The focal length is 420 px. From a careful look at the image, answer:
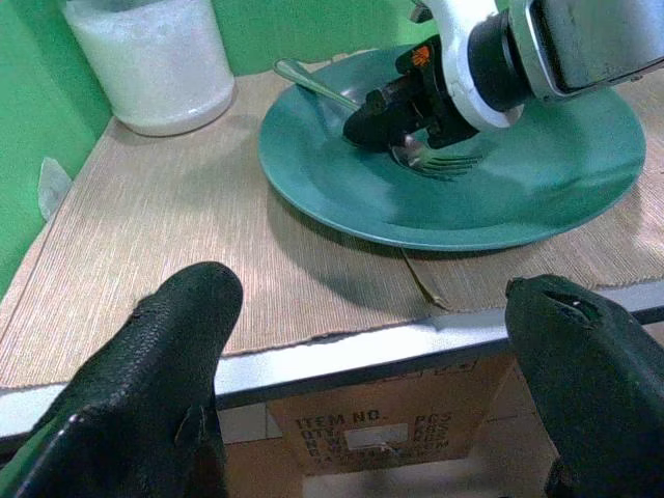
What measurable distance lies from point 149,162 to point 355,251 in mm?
191

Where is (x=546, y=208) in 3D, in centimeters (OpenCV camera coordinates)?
(11.9, -2.3, 23.7)

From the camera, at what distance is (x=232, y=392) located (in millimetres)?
200

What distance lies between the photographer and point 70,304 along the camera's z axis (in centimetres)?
24.1

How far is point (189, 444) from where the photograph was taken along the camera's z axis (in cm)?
7.1

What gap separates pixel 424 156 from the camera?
289 mm

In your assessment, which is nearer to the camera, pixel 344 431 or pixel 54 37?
pixel 54 37

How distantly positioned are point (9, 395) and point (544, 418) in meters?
0.245

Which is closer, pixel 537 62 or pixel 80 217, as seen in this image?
pixel 537 62

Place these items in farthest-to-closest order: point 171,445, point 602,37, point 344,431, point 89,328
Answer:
point 344,431
point 89,328
point 602,37
point 171,445

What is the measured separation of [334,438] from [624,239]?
538mm

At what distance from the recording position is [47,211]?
288 mm

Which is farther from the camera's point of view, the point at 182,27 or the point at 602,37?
the point at 182,27

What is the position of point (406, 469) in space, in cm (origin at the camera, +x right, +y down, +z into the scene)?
(12.9, 40.7, 77.4)

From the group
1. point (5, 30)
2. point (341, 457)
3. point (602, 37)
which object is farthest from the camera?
point (341, 457)

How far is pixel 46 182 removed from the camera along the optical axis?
290mm

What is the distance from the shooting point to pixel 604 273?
0.218m

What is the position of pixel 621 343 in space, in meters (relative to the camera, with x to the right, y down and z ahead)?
(0.045, 0.015, 0.066)

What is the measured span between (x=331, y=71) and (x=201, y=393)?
1.014 ft

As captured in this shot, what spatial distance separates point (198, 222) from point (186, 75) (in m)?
0.135

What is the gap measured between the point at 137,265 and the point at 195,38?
186 mm

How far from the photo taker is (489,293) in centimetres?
21.7

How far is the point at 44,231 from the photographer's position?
282 mm
